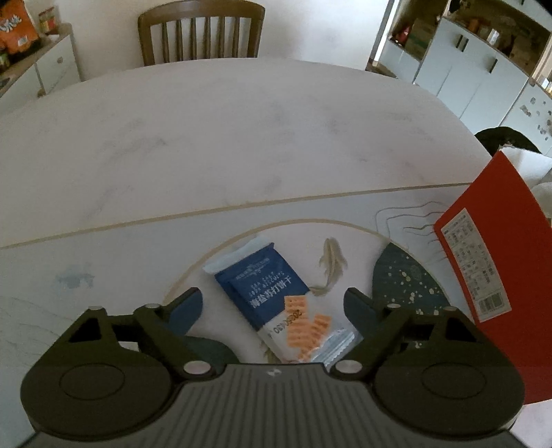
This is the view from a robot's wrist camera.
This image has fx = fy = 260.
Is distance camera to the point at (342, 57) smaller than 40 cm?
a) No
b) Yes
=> a)
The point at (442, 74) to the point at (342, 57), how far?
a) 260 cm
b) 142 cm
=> b)
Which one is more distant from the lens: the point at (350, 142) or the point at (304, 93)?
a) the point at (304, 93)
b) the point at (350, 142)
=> a)
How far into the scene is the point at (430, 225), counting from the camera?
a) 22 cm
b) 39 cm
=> a)
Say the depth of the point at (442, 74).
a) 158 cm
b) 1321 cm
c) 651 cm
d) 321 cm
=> a)
